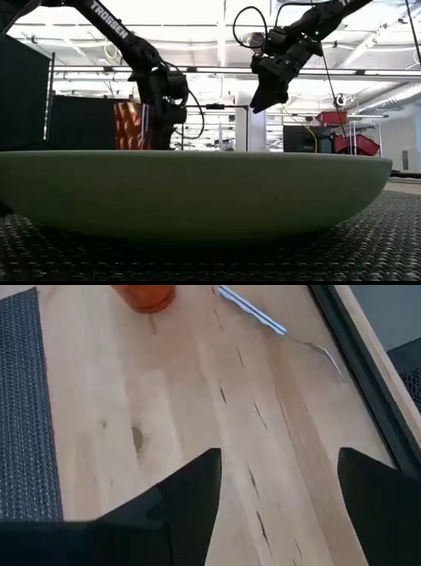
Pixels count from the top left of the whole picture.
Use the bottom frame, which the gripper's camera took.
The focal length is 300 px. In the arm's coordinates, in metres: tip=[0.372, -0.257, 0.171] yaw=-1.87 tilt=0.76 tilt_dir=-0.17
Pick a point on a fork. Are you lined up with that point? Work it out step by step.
Fork: at (268, 321)
Where the gripper would land if it went straight down: (283, 502)
Error right in the picture ~ -0.009 m
Error up in the picture ~ 0.190 m
Picture right, in the arm's axes = (cos(yaw), sin(yaw)) = (cos(-1.87), sin(-1.87)) = (-0.295, -0.956)
Picture up, in the arm's axes = (-sin(yaw), cos(yaw)) = (0.956, -0.295)
Move = error right * picture right + error up * picture up = -0.009 * (-0.295, -0.956) + 0.190 * (0.956, -0.295) = (0.184, -0.047) m
Goal = tip + move = (0.372, -0.257) + (0.184, -0.047) = (0.556, -0.304) m
Distance to move = sqrt(0.184**2 + (-0.047)**2) = 0.190 m
Lined up (within 0.02 m)? 0.190 >= 0.02, so no
